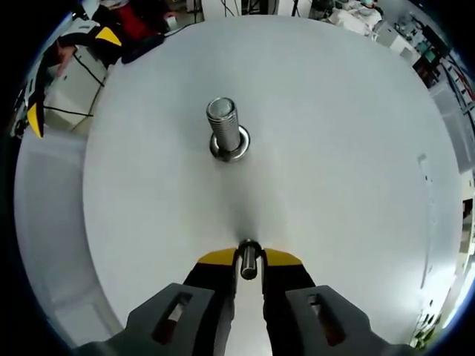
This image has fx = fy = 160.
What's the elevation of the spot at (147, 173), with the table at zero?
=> 0.0 centimeters.
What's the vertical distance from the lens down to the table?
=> 14.5 centimeters.
